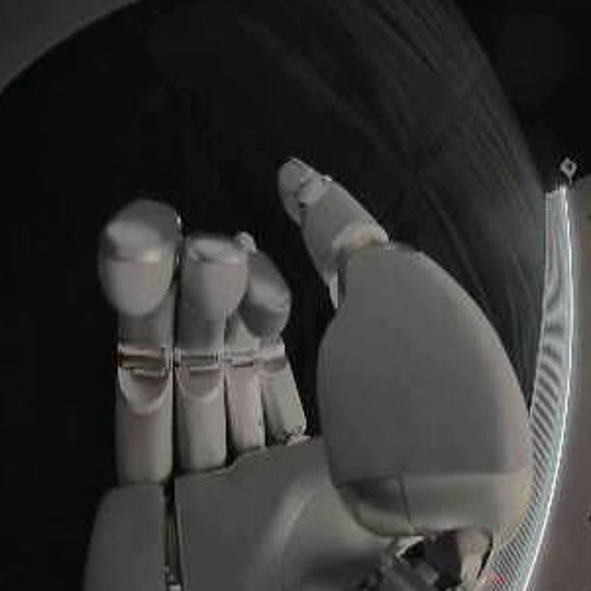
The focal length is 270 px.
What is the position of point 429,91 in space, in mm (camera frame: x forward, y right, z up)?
(1046, 650, 805)

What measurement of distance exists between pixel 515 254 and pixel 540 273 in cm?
62.1

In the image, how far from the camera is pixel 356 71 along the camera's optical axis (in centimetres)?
84.7

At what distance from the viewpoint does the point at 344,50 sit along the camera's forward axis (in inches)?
32.77

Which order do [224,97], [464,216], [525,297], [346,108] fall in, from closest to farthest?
[224,97] → [346,108] → [464,216] → [525,297]

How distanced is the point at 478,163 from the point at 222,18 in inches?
53.78

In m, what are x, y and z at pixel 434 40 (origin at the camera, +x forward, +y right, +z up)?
(1.156, 0.821, 1.223)

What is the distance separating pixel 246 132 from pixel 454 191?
0.95m

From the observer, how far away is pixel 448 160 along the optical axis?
1050 mm

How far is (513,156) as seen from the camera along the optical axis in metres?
1.49

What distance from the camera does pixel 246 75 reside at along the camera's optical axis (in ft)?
2.17

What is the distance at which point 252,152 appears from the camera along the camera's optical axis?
0.66 meters

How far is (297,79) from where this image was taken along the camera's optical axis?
28.91 inches

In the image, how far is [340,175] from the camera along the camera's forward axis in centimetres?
77.9

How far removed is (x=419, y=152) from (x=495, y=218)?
2.273 ft

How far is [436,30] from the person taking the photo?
3.914ft

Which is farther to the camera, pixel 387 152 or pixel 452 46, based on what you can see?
pixel 452 46

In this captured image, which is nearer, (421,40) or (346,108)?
(346,108)

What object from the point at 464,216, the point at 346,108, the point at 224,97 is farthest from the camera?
the point at 464,216

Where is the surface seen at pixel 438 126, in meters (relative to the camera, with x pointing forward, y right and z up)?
(1.044, 0.677, 0.644)

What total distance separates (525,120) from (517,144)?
408mm

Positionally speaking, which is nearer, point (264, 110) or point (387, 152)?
point (264, 110)

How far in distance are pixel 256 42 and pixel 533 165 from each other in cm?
259.9
